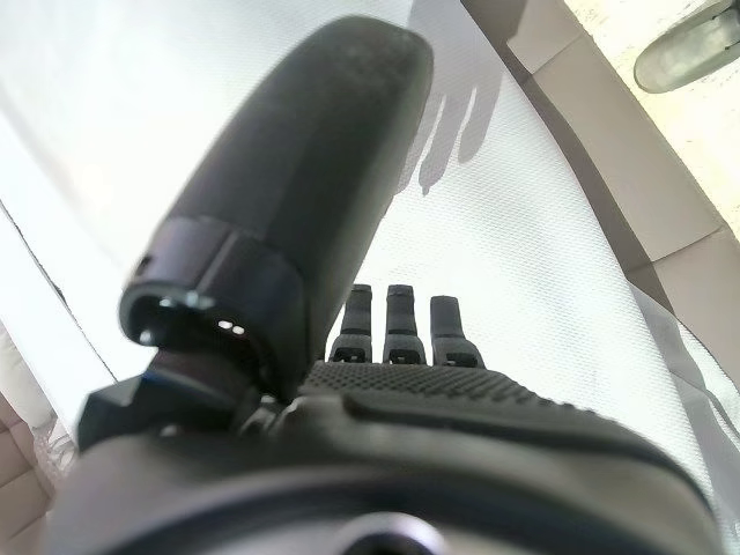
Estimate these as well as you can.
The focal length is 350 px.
what's the real distance the spot at pixel (689, 367) to the spot at pixel (630, 379)
148mm
The spot at pixel (26, 148) is how far from the camera?
477mm
Find the depth of the spot at pixel (644, 282).
360mm
What's the distance to the spot at pixel (96, 133) from the camera position?
393mm
The spot at pixel (81, 167) is how far from the camera?
429mm
Judge whether the spot at pixel (41, 408) lies more than 600mm away from the camera. Yes or no?
yes
What's the z-distance of the spot at pixel (689, 367) from the camera?
357mm
